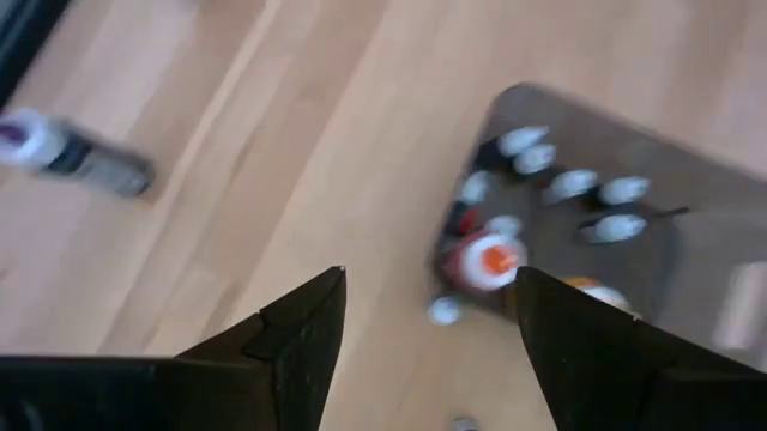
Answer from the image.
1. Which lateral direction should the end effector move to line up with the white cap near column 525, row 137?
right
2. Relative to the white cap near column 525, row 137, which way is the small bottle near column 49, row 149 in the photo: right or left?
left
